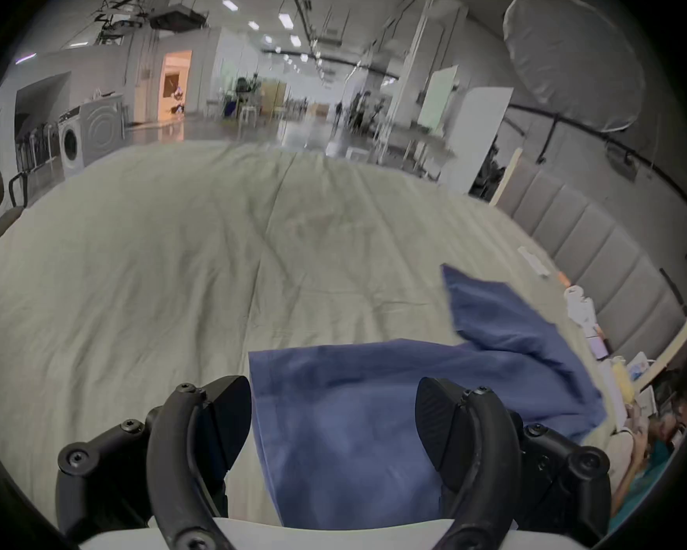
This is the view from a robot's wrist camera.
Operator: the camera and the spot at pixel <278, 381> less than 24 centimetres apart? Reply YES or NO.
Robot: YES
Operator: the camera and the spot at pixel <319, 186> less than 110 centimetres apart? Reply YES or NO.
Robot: YES
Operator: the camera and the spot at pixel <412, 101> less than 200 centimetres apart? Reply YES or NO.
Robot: NO
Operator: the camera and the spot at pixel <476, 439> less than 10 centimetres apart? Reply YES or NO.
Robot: YES
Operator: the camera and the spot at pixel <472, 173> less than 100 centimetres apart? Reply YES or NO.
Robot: NO
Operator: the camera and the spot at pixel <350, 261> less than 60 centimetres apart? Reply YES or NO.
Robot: YES
